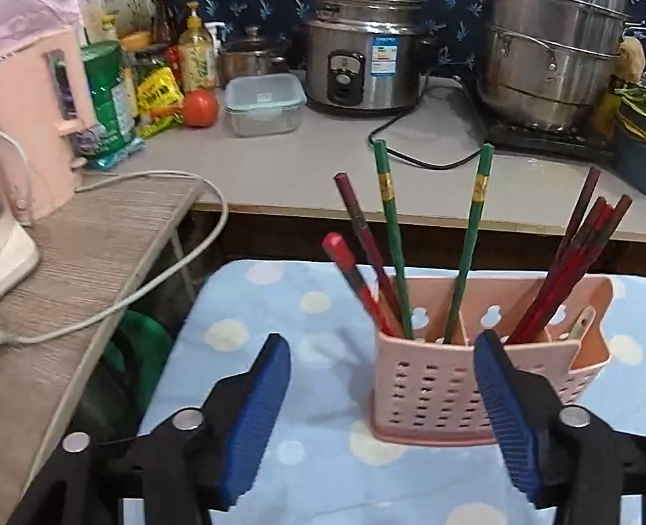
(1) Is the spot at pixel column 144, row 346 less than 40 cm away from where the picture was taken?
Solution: Nope
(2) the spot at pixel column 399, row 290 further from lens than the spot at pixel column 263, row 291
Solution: Nope
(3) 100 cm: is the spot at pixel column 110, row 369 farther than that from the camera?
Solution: Nope
